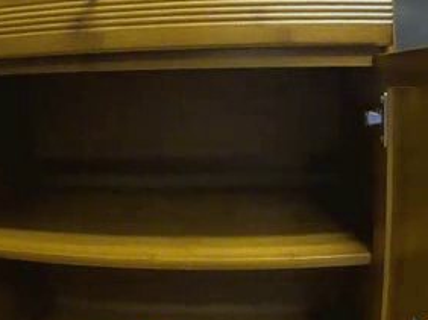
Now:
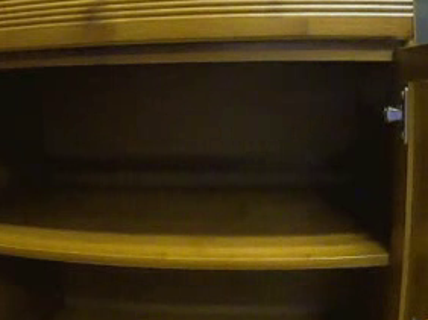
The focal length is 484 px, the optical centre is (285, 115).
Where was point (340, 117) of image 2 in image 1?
[325, 118]
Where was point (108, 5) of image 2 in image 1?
[97, 13]
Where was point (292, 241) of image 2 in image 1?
[277, 242]
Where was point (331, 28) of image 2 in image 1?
[313, 35]
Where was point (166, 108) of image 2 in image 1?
[152, 111]
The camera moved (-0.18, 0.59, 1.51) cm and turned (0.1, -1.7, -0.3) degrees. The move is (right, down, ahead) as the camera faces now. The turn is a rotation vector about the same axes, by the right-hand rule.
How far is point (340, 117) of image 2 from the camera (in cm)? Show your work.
Match in image 1: (325, 118)
Lens distortion: small
Without the rotation = (325, 118) rotated by (-0.1, 1.7, 0.3) degrees = (339, 119)
Parallax in y = 119 - 117 = 2 px, too small to triangulate
Depth by eye ≈ 85.7 cm
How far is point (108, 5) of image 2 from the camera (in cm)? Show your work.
Match in image 1: (97, 13)
Lens distortion: too large to triangulate
Depth by eye ≈ 41.4 cm
